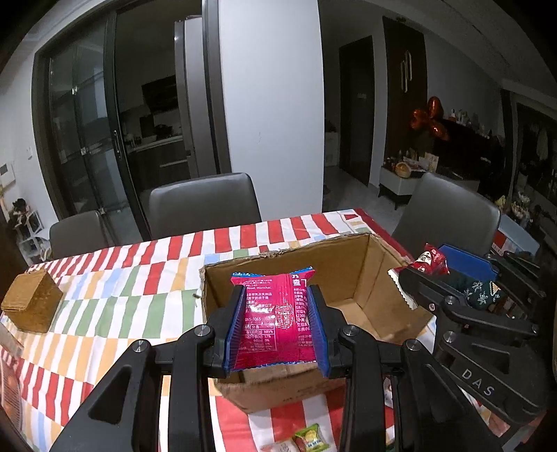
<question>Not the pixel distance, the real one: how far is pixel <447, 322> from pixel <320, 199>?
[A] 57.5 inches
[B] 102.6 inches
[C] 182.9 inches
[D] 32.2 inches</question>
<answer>[A]</answer>
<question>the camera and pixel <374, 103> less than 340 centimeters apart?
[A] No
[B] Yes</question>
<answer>[B]</answer>
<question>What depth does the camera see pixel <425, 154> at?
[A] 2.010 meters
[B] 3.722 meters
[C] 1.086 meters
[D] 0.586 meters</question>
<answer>[A]</answer>
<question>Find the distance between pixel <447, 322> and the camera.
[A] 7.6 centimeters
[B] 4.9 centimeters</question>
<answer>[A]</answer>
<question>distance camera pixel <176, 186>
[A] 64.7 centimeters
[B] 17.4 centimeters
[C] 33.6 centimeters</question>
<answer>[A]</answer>
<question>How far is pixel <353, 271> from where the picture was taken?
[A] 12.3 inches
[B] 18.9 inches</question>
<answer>[A]</answer>
